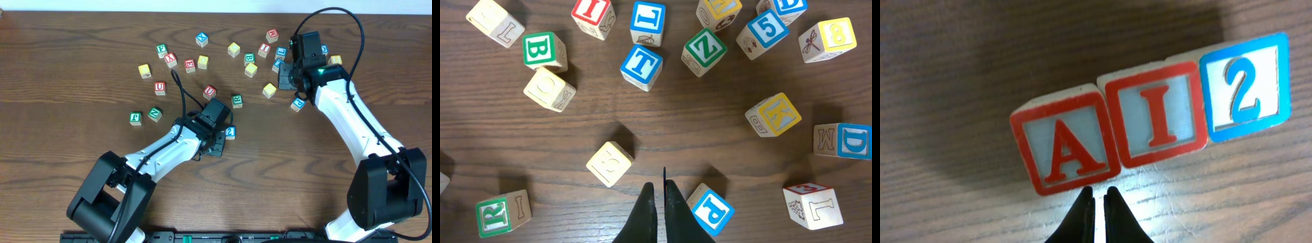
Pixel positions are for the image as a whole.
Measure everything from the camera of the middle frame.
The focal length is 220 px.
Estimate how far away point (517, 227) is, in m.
0.196
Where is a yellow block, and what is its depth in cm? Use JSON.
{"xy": [610, 164], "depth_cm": 19.3}
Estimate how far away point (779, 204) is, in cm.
21.7
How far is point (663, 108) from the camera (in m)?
0.228
